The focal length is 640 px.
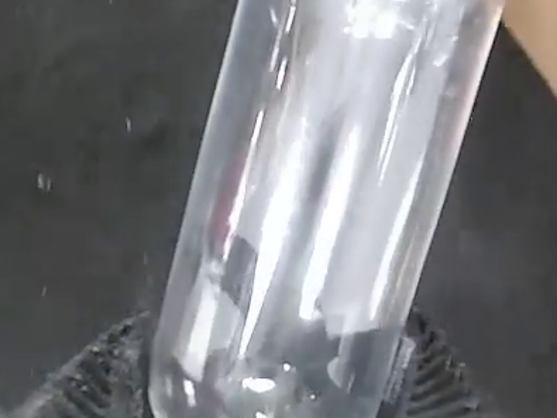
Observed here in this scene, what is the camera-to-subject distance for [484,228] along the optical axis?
15.0 centimetres

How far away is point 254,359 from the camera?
0.13 meters

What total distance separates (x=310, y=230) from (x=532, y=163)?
0.06m

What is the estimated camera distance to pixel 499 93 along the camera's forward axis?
0.14 meters

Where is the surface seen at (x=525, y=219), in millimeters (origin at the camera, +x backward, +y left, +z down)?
(-150, -56, 3)

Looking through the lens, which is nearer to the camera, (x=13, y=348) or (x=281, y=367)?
(x=281, y=367)

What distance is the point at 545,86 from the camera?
0.474 ft

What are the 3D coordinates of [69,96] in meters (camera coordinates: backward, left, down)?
(-0.146, 0.048, -0.025)

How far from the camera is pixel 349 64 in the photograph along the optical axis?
4.92 inches

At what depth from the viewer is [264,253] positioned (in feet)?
0.42

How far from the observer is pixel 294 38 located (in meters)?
0.13

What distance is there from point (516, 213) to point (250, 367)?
7.1cm

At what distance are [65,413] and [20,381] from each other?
0.05 m

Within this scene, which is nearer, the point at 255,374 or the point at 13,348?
the point at 255,374

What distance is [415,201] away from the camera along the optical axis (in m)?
0.13

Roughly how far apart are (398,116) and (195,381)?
0.222 feet

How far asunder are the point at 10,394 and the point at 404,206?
4.27 inches

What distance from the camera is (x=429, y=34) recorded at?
0.13 m

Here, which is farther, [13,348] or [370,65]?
[13,348]

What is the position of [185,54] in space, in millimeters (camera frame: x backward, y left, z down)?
(-144, 21, -34)
